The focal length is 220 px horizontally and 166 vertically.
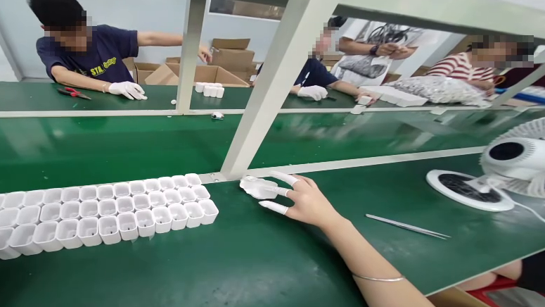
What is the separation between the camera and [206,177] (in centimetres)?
50.0

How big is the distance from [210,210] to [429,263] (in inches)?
16.56

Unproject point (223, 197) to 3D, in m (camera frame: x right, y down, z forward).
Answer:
(-0.096, 0.122, 0.460)

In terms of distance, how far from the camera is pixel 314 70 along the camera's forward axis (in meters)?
1.621

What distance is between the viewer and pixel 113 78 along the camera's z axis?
3.204 feet

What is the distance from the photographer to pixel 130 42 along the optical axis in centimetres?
97.5

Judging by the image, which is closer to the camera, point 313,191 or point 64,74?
point 313,191

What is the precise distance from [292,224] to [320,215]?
0.251 feet

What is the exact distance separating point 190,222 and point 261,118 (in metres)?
0.268

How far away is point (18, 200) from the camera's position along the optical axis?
23.7cm

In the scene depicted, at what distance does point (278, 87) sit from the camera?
1.219 ft

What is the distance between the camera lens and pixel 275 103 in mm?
392

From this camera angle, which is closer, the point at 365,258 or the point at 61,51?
the point at 365,258

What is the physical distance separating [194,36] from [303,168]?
542 millimetres

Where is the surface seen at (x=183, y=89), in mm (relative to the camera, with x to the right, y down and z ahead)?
(-279, -278, 705)

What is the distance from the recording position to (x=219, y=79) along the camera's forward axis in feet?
5.358

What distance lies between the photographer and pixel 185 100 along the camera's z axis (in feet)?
2.421

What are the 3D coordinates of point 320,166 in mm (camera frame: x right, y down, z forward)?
(109, 45, 625)

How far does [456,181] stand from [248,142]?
2.161 ft

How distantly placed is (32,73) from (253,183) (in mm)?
3496
